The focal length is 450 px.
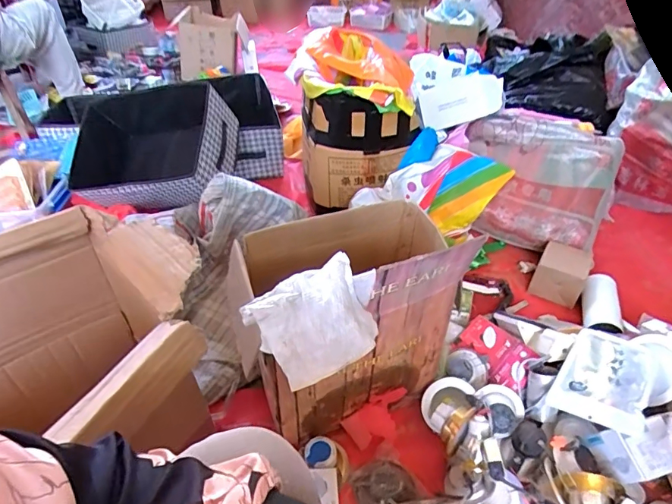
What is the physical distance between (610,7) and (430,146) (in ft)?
5.16

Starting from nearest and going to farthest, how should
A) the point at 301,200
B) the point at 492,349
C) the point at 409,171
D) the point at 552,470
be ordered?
the point at 552,470, the point at 492,349, the point at 409,171, the point at 301,200

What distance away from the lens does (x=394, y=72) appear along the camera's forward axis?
4.649 feet

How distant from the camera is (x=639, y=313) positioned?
107.4 cm

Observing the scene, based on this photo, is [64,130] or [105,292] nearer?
[105,292]

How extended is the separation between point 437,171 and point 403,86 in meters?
0.36

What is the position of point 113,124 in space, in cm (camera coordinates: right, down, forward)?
(-80.1, -46.0, 161.9)

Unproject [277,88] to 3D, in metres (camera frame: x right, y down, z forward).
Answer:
(-0.300, -0.833, 2.294)

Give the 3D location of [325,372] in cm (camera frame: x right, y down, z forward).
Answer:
(-1.1, 13.3, 49.9)

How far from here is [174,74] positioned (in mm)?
2491

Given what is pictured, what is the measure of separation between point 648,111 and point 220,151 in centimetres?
123.0

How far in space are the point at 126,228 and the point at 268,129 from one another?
0.88 m

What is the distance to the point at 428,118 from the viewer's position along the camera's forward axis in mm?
1360

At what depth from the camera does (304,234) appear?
31.74 inches

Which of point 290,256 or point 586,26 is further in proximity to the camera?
point 586,26

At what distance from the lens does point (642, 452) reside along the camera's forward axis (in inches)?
28.03

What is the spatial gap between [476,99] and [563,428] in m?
0.95

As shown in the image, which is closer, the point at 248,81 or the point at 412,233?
the point at 412,233

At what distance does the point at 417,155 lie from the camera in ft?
4.06

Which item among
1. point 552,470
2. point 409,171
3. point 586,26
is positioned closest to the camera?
point 552,470

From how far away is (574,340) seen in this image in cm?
89.6

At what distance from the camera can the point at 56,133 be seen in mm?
1585

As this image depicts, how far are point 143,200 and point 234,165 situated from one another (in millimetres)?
300
